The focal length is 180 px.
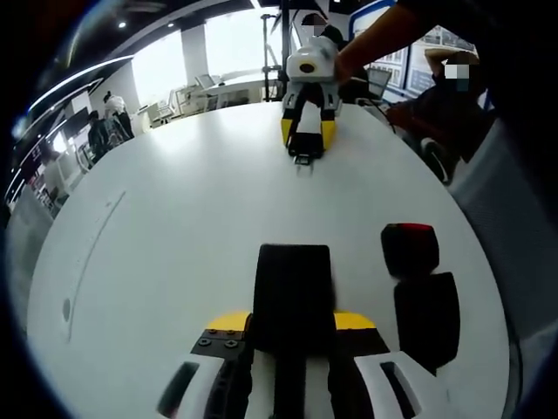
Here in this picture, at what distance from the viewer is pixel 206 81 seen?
5.583 ft

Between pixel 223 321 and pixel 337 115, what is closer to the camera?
pixel 223 321

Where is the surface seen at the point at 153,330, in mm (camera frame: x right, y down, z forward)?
(-110, 88, 102)

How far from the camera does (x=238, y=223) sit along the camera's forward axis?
0.173 m

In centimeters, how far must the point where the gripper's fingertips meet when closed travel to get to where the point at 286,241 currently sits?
6.0

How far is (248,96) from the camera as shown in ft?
6.885

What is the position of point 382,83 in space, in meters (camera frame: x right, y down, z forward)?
(0.906, -1.329, 1.204)

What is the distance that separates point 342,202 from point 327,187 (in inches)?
1.12

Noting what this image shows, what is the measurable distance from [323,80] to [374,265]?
0.291 m

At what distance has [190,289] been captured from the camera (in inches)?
5.07

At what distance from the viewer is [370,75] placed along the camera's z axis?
126.7cm

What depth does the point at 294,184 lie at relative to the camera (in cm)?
20.8

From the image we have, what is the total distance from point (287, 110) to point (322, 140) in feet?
0.280

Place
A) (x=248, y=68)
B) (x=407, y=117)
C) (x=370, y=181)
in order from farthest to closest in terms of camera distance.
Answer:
(x=248, y=68) > (x=407, y=117) > (x=370, y=181)

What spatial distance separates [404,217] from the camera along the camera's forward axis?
172 millimetres

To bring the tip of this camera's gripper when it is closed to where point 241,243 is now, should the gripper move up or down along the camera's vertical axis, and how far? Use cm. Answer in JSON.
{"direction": "up", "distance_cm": 4.0}

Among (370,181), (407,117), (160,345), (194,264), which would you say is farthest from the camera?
(407,117)

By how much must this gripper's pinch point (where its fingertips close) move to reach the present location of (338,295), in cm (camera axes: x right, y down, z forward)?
(3.5, -0.5, 1.0)

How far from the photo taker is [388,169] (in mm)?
232

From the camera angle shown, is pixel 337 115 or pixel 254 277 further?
pixel 337 115

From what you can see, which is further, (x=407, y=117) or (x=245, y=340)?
(x=407, y=117)

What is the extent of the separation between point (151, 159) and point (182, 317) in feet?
1.137

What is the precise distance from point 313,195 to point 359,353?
0.521 feet

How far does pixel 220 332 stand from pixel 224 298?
0.049 m

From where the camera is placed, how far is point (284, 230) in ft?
0.547

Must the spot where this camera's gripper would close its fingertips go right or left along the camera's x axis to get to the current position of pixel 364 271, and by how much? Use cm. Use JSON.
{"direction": "right", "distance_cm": 5.9}

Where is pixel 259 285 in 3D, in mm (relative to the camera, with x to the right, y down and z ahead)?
(-16, 36, 102)
